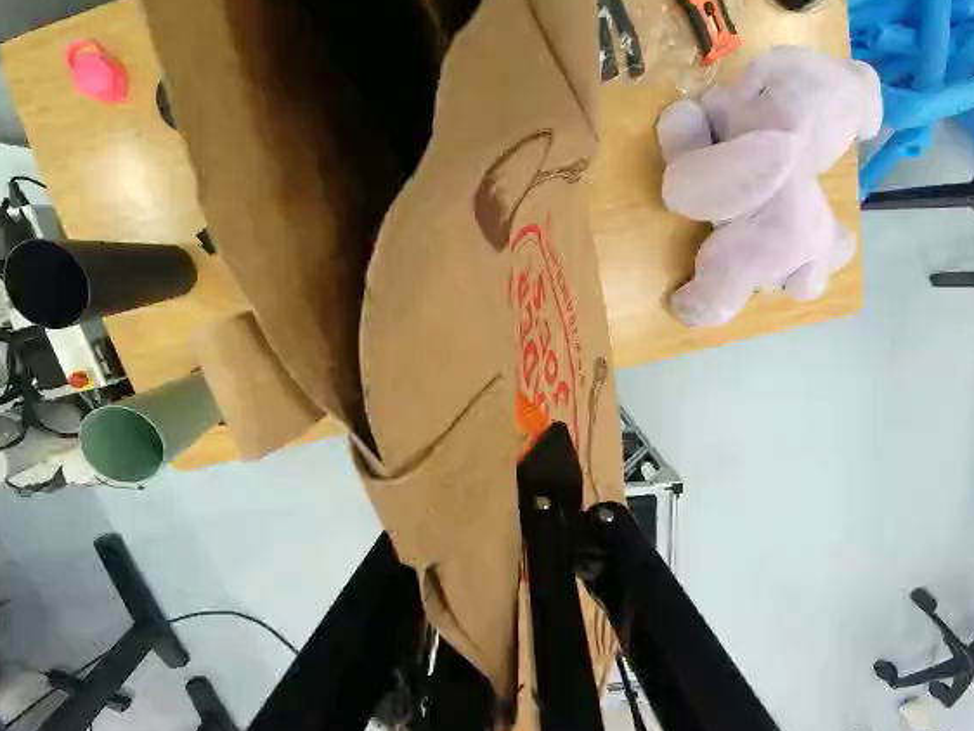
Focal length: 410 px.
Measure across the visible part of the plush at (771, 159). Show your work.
Physical size ~ 24.7 cm
Edge pixels: (764, 52), (781, 288)
Apparent size = sqrt((781 - 764)**2 + (288 - 52)**2) = 237 px
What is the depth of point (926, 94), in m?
0.800
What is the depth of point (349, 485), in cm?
141.4
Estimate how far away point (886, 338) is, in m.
1.355
